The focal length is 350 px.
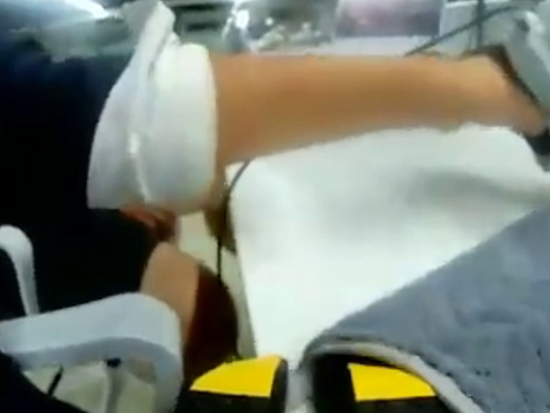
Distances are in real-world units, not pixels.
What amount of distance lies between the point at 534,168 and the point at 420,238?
256 millimetres

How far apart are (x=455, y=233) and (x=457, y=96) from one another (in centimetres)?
9.3

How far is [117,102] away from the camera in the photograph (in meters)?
0.167

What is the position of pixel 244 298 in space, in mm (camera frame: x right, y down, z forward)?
(-16, 48, 180)

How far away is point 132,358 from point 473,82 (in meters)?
0.325

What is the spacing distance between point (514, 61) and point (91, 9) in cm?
489.3

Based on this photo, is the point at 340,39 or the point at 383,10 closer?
the point at 383,10

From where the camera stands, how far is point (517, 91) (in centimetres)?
18.8

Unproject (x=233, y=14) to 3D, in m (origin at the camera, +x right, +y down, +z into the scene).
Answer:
(-0.594, -2.550, 4.219)

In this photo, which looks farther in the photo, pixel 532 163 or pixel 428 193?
pixel 532 163

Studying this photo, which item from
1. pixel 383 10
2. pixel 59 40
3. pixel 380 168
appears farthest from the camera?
pixel 59 40

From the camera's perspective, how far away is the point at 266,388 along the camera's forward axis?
8.8 centimetres

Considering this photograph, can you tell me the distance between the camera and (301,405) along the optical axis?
112 millimetres

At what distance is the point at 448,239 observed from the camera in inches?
8.43

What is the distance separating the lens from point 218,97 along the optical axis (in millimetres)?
178

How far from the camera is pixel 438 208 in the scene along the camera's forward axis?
0.856 ft

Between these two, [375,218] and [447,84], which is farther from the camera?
[375,218]

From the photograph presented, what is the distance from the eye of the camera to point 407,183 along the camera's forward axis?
316mm

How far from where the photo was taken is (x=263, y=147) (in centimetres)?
20.3

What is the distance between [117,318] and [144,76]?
0.189 m

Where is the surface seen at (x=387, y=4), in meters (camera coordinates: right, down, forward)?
(0.214, -0.397, 0.589)

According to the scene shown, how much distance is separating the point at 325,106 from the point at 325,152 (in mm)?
232

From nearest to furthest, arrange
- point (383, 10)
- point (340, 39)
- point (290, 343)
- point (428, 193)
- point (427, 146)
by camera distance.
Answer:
point (290, 343)
point (428, 193)
point (427, 146)
point (383, 10)
point (340, 39)
